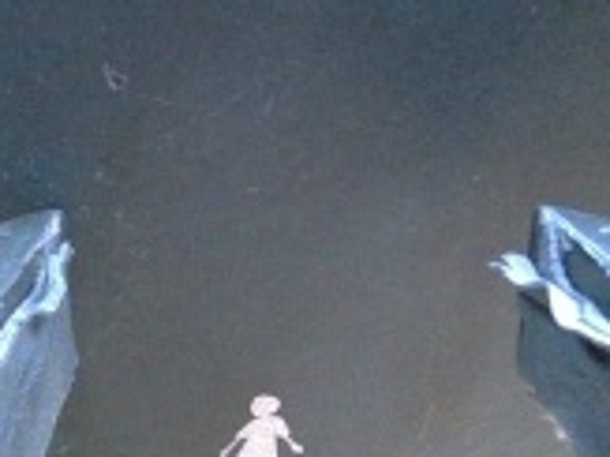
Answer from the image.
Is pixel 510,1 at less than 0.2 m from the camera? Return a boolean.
True
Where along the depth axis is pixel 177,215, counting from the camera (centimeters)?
10.8
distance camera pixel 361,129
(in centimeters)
10.3
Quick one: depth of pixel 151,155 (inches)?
4.0
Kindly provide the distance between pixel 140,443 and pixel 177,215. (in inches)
1.9
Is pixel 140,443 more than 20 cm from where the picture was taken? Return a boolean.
False
